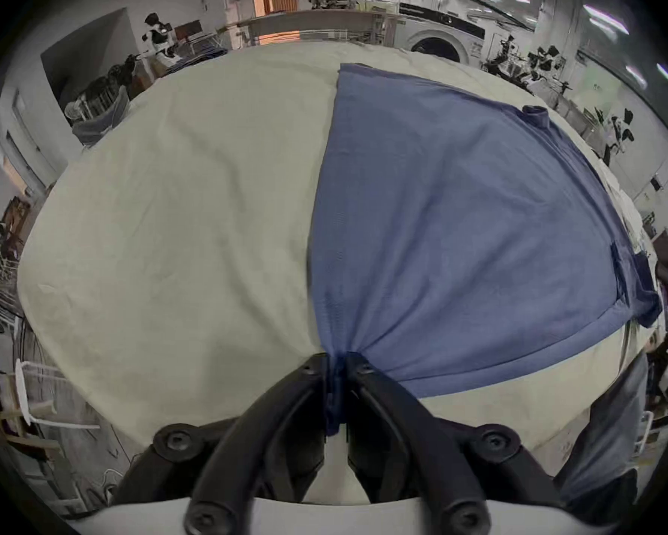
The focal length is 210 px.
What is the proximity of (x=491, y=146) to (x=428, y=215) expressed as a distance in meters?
0.18

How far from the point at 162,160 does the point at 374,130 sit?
245mm

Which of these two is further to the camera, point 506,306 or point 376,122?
point 376,122

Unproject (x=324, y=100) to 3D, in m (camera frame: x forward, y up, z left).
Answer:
(0.215, 0.209, 0.012)

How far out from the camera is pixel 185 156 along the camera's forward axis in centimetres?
16.9

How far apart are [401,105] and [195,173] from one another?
10.39 inches

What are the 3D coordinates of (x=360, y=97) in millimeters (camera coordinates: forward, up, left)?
(224, 225, -35)

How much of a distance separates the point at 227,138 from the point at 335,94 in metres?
0.15

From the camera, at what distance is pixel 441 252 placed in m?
0.18

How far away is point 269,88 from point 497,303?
15.81 inches

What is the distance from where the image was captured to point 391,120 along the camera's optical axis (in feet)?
0.70

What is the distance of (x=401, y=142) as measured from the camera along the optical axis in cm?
20.5

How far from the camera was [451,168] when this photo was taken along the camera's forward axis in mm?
203

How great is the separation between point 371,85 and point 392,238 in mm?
243

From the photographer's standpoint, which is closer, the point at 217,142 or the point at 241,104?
the point at 217,142

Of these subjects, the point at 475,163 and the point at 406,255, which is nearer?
the point at 406,255

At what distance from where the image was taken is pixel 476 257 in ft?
0.59

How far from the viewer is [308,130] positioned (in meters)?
0.19

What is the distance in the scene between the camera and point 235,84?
0.822 ft

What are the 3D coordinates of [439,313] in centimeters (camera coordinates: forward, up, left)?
(16.5, -4.0, -9.0)

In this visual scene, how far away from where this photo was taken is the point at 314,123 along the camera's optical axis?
0.19 metres
